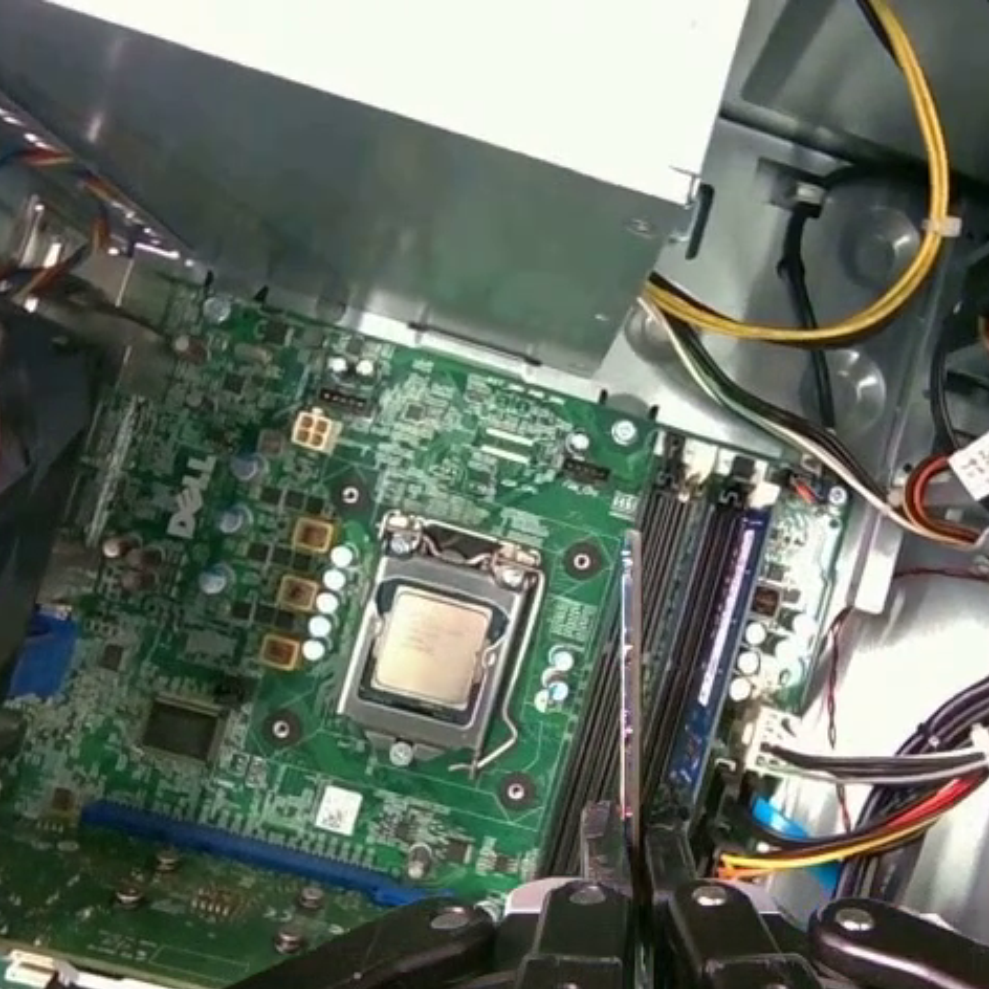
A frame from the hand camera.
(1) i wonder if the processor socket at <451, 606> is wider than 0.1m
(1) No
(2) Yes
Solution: (1)
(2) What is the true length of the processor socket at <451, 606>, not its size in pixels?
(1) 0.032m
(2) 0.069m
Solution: (2)
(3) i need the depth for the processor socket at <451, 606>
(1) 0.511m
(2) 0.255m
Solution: (2)
